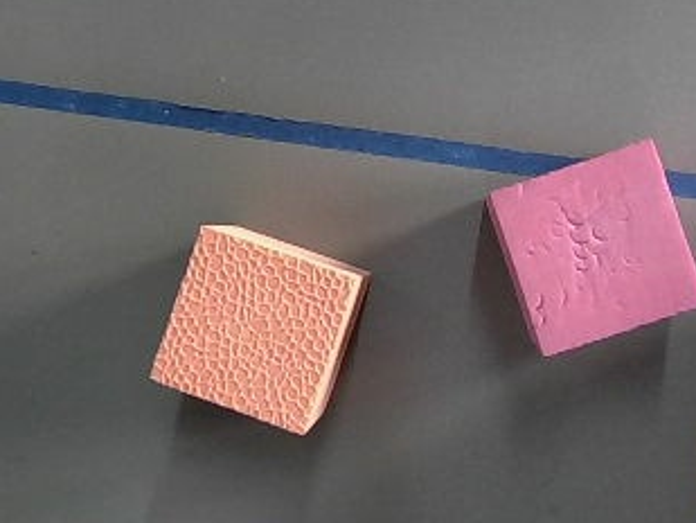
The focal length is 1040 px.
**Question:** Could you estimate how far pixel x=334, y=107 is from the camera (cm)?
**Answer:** ~43.0 cm

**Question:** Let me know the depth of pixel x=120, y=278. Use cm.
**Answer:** ~44.1 cm

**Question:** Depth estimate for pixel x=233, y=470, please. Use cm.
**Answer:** ~43.7 cm

